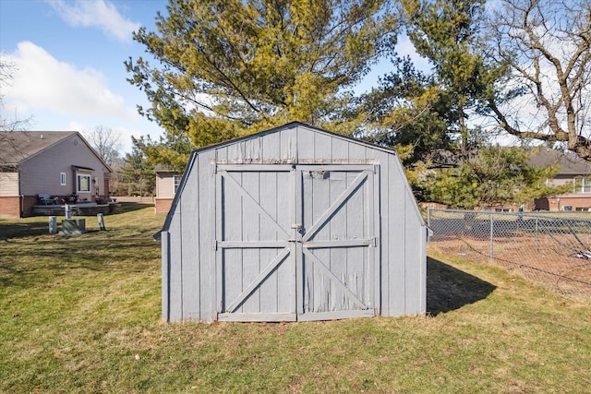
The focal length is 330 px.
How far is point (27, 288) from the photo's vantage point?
6641 mm

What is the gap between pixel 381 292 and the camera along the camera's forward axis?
5.15 metres

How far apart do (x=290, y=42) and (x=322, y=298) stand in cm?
739

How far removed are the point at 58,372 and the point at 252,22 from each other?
9.64 m

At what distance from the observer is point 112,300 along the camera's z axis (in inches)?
242

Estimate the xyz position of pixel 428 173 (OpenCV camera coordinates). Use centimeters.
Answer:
(521, -94, 1296)

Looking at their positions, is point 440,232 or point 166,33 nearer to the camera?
point 166,33

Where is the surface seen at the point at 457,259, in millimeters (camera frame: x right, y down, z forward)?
(4785, 1854, 9805)

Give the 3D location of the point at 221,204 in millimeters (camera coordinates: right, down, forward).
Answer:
(-1100, 109, 4914)

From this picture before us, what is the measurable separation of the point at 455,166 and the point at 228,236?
11008mm

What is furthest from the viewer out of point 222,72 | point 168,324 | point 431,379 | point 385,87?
point 385,87

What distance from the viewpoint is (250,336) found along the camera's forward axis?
4.59 m

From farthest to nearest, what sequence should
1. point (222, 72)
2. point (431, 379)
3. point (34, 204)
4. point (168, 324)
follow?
point (34, 204), point (222, 72), point (168, 324), point (431, 379)

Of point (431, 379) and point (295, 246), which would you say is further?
point (295, 246)

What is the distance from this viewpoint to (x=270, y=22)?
1005 cm

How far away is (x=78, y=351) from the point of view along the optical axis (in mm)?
4164

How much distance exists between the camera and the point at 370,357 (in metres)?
4.02

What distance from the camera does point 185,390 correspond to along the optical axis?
3.33 metres

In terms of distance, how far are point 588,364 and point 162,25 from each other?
12.0 meters

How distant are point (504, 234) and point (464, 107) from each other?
5.76 metres

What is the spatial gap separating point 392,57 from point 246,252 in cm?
1028

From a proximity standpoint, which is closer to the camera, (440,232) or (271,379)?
(271,379)

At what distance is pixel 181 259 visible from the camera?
488 cm
